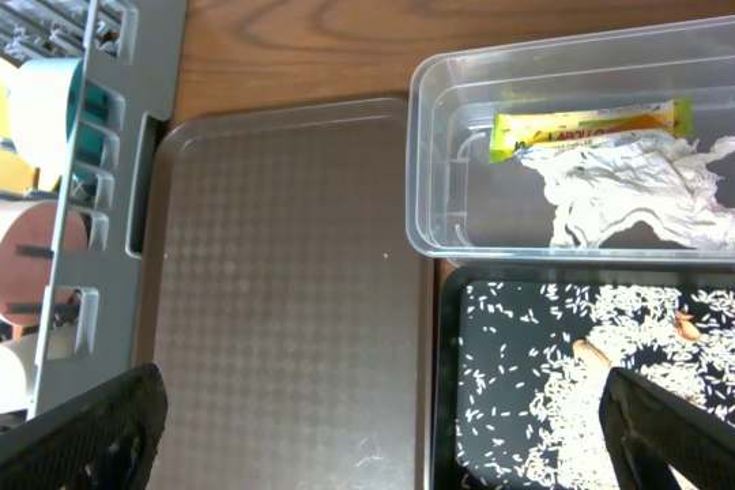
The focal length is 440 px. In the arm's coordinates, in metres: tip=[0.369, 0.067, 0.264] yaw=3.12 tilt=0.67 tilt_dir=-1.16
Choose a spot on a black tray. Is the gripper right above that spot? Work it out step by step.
Black tray: pixel (685, 279)
Spot straight below the gripper: (485, 344)
Offset right in the image ≈ 0.139 m
Offset up in the image ≈ 0.048 m
Image right, in the arm's axes = (cos(yaw), sin(yaw)) = (cos(3.12), sin(3.12)) = (-1.000, 0.022)
Image up, in the arm's axes = (-sin(yaw), cos(yaw)) = (-0.022, -1.000)
Move = offset right × image right + offset up × image up = 0.139 × (-1.000, 0.022) + 0.048 × (-0.022, -1.000) = (-0.140, -0.045) m
New position = tip + move = (0.369, 0.067) + (-0.140, -0.045) = (0.229, 0.022) m
Length of the move = √((-0.140)² + (-0.045)²) = 0.147 m
Lined up (within 0.02 m)? 0.147 ≥ 0.02, so no
